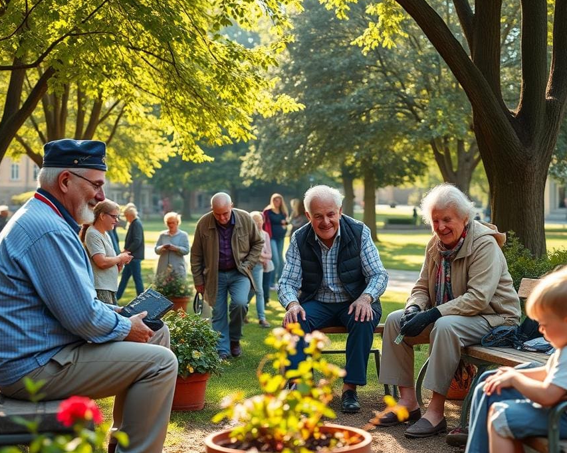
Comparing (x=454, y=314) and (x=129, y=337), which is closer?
(x=129, y=337)

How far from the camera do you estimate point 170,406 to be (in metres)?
4.67

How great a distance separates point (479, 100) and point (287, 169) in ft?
82.7

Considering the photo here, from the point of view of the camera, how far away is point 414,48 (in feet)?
105

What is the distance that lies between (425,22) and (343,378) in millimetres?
5028

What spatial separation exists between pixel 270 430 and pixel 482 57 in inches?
347

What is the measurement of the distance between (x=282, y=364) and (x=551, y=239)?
42018 mm

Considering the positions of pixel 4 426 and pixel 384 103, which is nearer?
pixel 4 426

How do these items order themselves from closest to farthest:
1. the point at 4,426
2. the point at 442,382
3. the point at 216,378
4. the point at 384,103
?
the point at 4,426
the point at 442,382
the point at 216,378
the point at 384,103

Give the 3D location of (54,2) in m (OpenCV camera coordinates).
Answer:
(-3.53, -3.46, 13.00)

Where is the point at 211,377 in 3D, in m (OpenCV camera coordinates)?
(-0.79, 1.64, 9.15)

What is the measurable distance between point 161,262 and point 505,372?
10880mm

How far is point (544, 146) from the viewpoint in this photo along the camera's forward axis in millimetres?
10776

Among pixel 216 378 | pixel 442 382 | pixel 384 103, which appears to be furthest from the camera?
pixel 384 103

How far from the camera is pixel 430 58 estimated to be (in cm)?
3119

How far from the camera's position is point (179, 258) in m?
14.7

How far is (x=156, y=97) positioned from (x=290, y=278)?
10099mm

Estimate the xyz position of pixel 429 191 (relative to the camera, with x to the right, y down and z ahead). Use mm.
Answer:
(1174, -280, 6776)

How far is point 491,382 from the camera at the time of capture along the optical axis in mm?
4279

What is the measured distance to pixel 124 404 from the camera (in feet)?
15.1

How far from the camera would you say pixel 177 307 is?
14.3m

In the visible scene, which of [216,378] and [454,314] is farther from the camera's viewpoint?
[216,378]

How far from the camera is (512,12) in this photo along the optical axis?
29.5m
